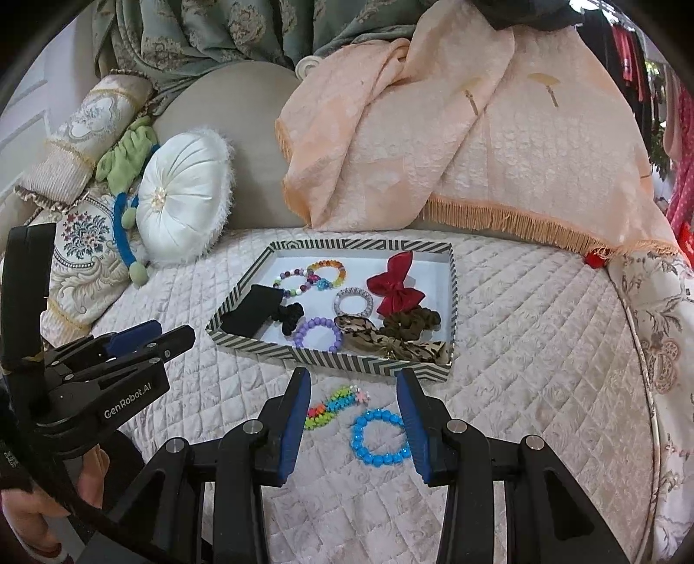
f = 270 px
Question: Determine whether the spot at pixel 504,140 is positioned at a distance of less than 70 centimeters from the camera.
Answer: yes

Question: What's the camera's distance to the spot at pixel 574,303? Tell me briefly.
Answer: The camera is 30 centimeters from the spot at pixel 574,303.

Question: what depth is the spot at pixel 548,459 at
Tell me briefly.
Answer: Somewhere near 5 centimeters.

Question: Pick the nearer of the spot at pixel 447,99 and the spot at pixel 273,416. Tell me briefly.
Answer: The spot at pixel 273,416 sits closer.

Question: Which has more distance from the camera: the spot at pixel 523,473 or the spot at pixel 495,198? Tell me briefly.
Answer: The spot at pixel 495,198, I'd say.

